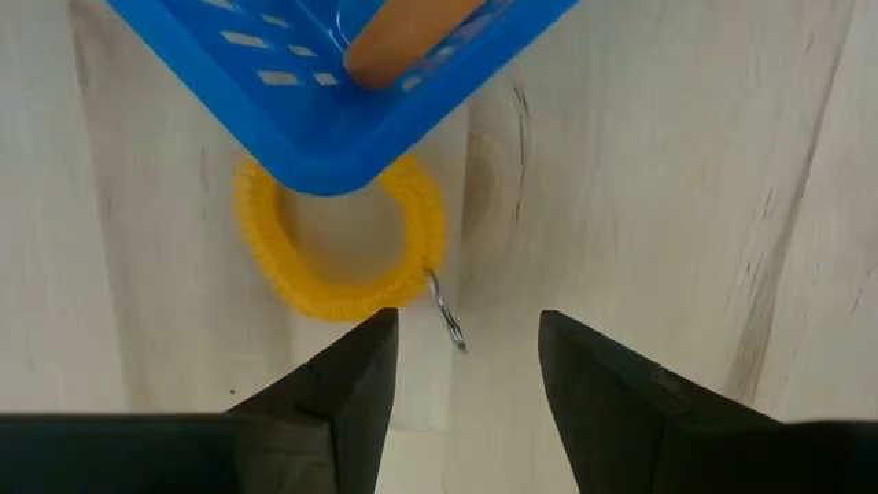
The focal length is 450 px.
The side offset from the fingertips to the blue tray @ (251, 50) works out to 4 cm left.
